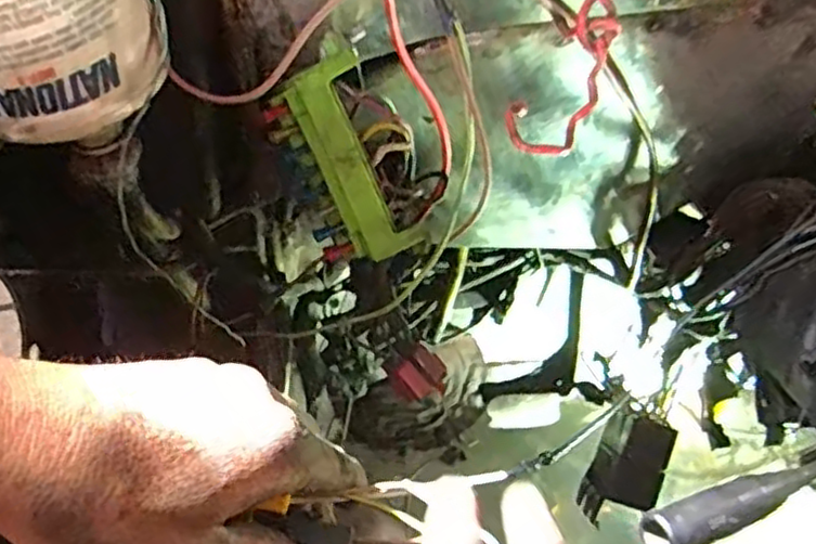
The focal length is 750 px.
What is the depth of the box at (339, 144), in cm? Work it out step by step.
Edges: (305, 68), (381, 261)
Real span ≈ 9.4 cm
Span in the image = sqrt((381 - 305)^2 + (261 - 68)^2) = 207 px
Depth = focal length * real span / span in the image = 750 * 9.4 / 207 = 34.1 cm
